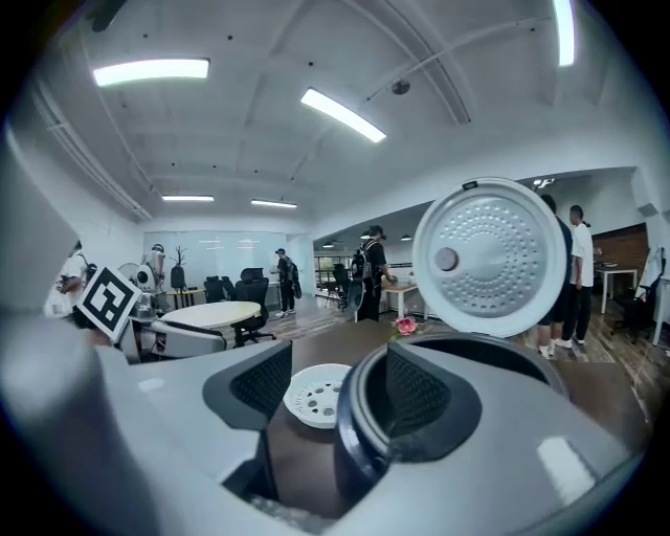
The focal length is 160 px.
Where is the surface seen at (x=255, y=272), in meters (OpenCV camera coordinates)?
(-1.112, 0.092, 1.983)

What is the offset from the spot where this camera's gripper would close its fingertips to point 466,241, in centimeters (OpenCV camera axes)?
(23.3, -9.7, 13.0)

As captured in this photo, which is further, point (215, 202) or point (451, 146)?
point (215, 202)

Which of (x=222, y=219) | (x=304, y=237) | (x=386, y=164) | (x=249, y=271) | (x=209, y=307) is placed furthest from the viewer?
(x=304, y=237)

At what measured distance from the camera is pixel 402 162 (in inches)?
106.76

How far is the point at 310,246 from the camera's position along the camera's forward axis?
5683 mm

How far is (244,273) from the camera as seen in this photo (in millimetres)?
1814

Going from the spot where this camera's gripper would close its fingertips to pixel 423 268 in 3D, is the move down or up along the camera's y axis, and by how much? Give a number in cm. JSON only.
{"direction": "up", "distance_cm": 4.8}

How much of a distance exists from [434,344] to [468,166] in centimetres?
297.4

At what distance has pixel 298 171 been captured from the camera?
3698mm

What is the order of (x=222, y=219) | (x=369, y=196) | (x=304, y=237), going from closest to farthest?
(x=369, y=196) < (x=222, y=219) < (x=304, y=237)

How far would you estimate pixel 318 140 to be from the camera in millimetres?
2764

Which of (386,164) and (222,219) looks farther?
(222,219)

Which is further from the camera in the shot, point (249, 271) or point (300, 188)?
point (300, 188)

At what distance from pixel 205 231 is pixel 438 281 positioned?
18.313 ft

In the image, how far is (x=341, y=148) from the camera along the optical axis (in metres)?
2.973

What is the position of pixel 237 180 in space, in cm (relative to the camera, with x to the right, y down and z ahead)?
(-273.0, -228.9, 352.7)

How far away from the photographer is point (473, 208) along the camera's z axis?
0.719 feet

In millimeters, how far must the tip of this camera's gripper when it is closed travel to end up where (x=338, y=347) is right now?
604

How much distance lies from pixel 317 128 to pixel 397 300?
3.717 metres

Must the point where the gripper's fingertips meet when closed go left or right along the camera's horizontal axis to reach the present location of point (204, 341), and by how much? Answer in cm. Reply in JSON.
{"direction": "left", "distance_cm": 15.8}

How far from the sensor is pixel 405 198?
9.222 ft

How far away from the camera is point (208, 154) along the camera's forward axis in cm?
249.6

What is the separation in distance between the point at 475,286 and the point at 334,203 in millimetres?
4741

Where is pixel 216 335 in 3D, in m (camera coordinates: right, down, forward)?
(-0.162, 0.092, 0.169)

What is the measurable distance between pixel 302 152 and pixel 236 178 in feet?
6.176

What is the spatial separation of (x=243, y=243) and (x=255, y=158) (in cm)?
257.1
